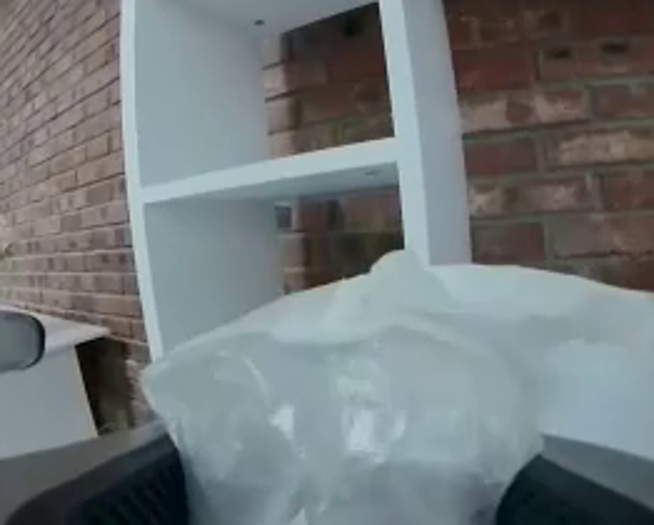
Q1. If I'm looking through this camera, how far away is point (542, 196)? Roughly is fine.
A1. Roughly 18 inches.

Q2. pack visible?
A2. Yes.

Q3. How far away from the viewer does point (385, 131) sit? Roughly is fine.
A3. Roughly 21 inches.

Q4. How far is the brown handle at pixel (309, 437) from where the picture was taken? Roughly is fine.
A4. Not in this picture.

